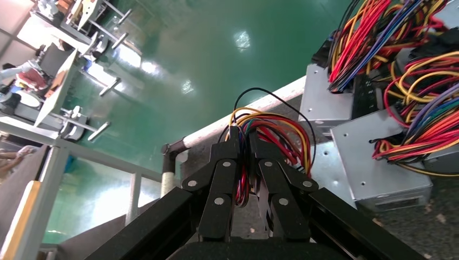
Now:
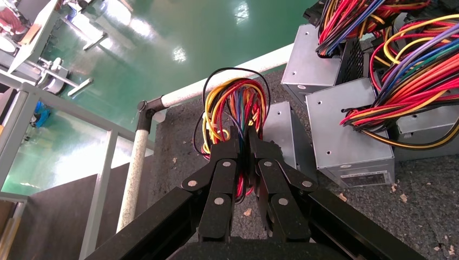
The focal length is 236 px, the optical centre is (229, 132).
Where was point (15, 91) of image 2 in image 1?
[49, 147]
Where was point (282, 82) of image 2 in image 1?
[300, 119]
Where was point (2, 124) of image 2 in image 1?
[39, 180]
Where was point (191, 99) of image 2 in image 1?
[211, 137]
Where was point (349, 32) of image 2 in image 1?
[357, 71]
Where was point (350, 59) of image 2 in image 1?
[360, 91]
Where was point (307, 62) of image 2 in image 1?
[320, 98]
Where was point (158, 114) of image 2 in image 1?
[180, 155]
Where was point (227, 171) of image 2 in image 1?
on the gripper
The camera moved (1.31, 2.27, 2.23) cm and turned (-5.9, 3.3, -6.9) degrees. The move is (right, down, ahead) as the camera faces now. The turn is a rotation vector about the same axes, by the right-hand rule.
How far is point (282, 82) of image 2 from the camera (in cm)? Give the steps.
Match in image 1: (300, 119)
Lens distortion: small
With the camera's turn undone = (300, 119) rotated by (5.9, -3.3, 6.9) degrees = (288, 103)
Shift in y = 103 − 82 = 21 px
Pixels from centre = 103 − 132 = -29 px
Depth = (focal length × move down − pixels from centre × move ahead) / shift = (236 × 2.27 − (-29) × 2.23) / 21 = (535.72 − (-64.67)) / 21 = 600.39 / 21 = 28.6 cm
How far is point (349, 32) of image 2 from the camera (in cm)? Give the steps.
Match in image 1: (357, 71)
Lens distortion: small
With the camera's turn undone = (357, 71) rotated by (5.9, -3.3, 6.9) degrees = (351, 62)
Shift in y = 62 − 32 = 30 px
Pixels from centre = 62 − 132 = -70 px
Depth = (focal length × move down − pixels from centre × move ahead) / shift = (236 × 2.27 − (-70) × 2.23) / 30 = (535.72 − (-156.1)) / 30 = 691.82 / 30 = 23.1 cm
